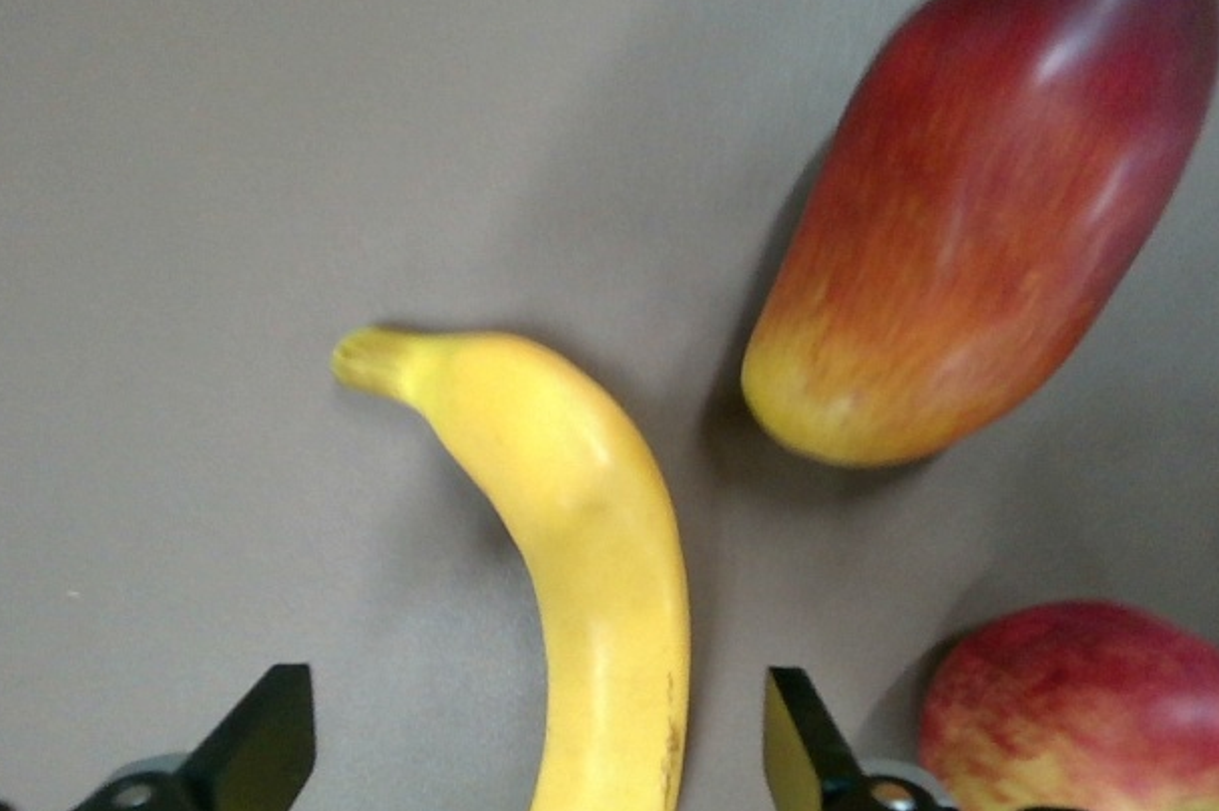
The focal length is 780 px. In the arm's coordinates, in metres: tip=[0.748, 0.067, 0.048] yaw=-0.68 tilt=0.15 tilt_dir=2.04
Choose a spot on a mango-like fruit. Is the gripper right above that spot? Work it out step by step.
Mango-like fruit: pixel (985, 207)
Going straight down, the gripper lands at: (555, 679)
Gap right in the picture ~ 0.087 m
Gap up in the picture ~ 0.100 m
Picture right, in the arm's axes = (cos(yaw), sin(yaw)) = (cos(-0.68), sin(-0.68)) = (0.778, -0.629)
Picture up, in the arm's axes = (-sin(yaw), cos(yaw)) = (0.629, 0.778)
Move = gap right * picture right + gap up * picture up = 0.087 * (0.778, -0.629) + 0.100 * (0.629, 0.778) = (0.131, 0.023) m
New position = tip + move = (0.748, 0.067) + (0.131, 0.023) = (0.879, 0.090) m
Length of the move = sqrt(0.131**2 + 0.023**2) = 0.133 m
Lined up (within 0.02 m)? 0.133 >= 0.02, so no
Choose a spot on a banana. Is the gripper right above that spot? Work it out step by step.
Banana: pixel (593, 591)
Going straight down, the gripper lands at: (555, 679)
Gap right in the picture ~ 0.010 m
Gap up in the picture ~ 0.022 m
Picture right, in the arm's axes = (cos(yaw), sin(yaw)) = (cos(-0.68), sin(-0.68)) = (0.778, -0.629)
Picture up, in the arm's axes = (-sin(yaw), cos(yaw)) = (0.629, 0.778)
Move = gap right * picture right + gap up * picture up = 0.010 * (0.778, -0.629) + 0.022 * (0.629, 0.778) = (0.022, 0.011) m
New position = tip + move = (0.748, 0.067) + (0.022, 0.011) = (0.770, 0.078) m
Length of the move = sqrt(0.022**2 + 0.011**2) = 0.025 m
Lined up (within 0.02 m)? 0.025 >= 0.02, so no
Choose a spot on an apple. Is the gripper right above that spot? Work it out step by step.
Apple: pixel (1075, 719)
Going straight down, the gripper lands at: (555, 679)
Gap right in the picture ~ 0.104 m
Gap up in the picture ~ 0.004 m
Picture right, in the arm's axes = (cos(yaw), sin(yaw)) = (cos(-0.68), sin(-0.68)) = (0.778, -0.629)
Picture up, in the arm's axes = (-sin(yaw), cos(yaw)) = (0.629, 0.778)
Move = gap right * picture right + gap up * picture up = 0.104 * (0.778, -0.629) + 0.004 * (0.629, 0.778) = (0.083, -0.062) m
New position = tip + move = (0.748, 0.067) + (0.083, -0.062) = (0.831, 0.005) m
Length of the move = sqrt(0.083**2 + (-0.062)**2) = 0.104 m
Lined up (within 0.02 m)? 0.104 >= 0.02, so no
